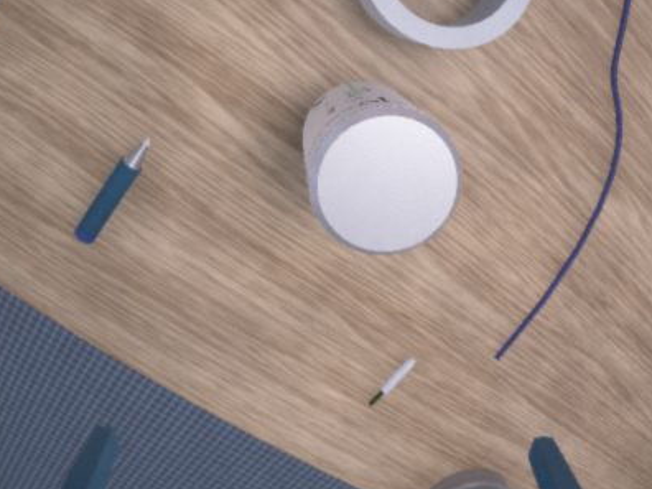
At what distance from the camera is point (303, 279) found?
1.310ft

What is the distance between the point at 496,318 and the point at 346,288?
12.1 cm

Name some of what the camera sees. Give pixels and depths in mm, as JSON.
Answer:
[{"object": "can", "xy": [379, 170], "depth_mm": 258}, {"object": "plug", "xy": [394, 379], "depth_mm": 430}, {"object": "marker", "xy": [111, 193], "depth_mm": 349}]

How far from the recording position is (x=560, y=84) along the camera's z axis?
0.355m

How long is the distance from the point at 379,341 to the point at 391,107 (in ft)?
0.723

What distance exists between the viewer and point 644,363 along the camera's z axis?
0.454 metres

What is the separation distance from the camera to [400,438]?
18.28 inches

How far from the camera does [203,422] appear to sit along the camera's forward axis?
154.0 centimetres

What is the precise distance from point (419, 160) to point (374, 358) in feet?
0.700

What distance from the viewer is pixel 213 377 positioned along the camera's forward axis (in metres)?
0.428

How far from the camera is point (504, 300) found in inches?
16.42

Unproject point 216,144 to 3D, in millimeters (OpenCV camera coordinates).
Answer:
(-70, -65, 358)

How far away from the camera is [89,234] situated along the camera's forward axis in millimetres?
360

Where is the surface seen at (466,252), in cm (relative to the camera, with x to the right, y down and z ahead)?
(10.1, 0.5, 39.9)
